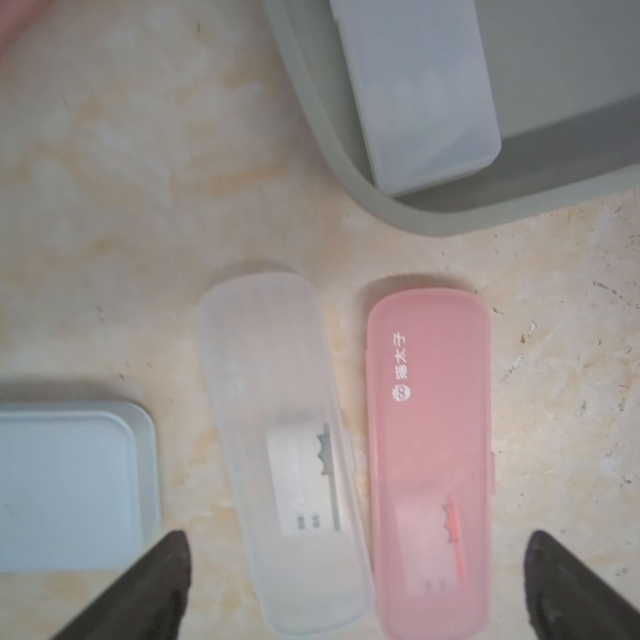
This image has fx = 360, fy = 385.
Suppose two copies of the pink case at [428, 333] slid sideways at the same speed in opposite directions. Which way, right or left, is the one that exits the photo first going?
Right.
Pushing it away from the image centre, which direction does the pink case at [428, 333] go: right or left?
Right.
